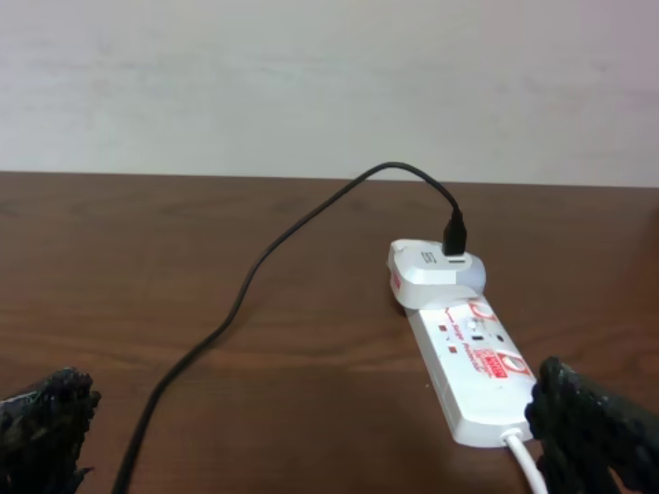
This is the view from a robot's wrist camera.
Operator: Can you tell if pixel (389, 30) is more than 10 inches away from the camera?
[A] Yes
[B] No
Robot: A
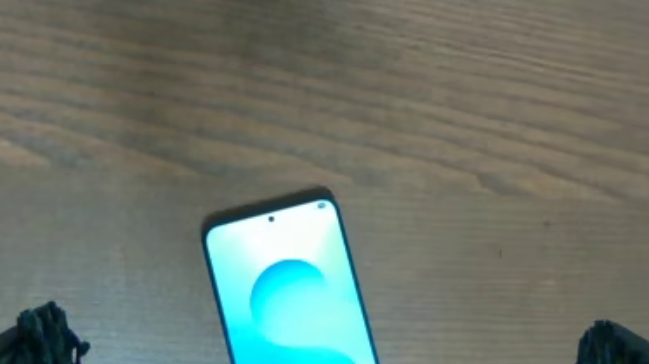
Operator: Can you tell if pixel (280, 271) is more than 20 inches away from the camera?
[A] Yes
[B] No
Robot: B
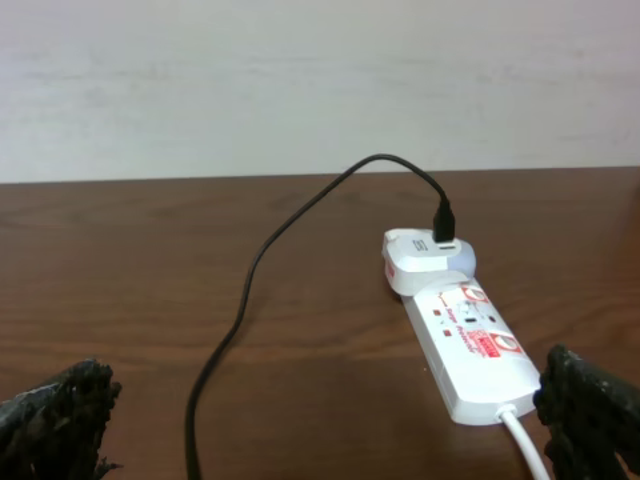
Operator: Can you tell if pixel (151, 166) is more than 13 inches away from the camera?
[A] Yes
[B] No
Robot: A
